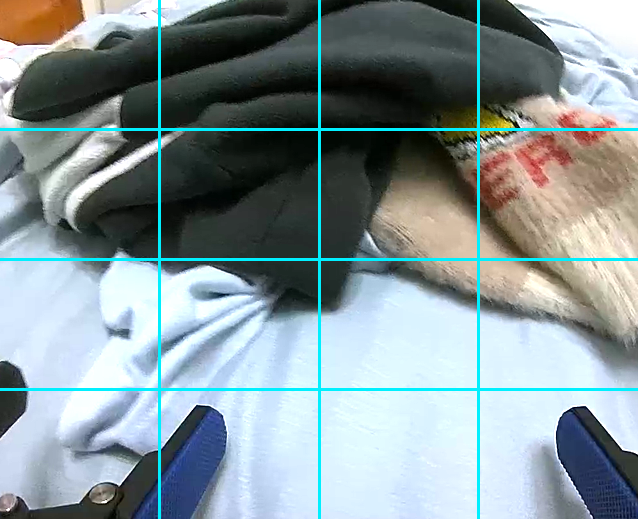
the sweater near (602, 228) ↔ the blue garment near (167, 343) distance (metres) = 0.175
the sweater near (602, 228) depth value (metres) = 0.127
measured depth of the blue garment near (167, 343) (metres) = 0.134
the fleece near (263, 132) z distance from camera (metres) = 0.151
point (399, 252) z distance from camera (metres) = 0.171
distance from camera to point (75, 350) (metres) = 0.164
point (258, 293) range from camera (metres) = 0.153
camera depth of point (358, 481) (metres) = 0.107
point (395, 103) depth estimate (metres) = 0.153
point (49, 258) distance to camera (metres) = 0.224
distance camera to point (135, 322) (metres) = 0.142
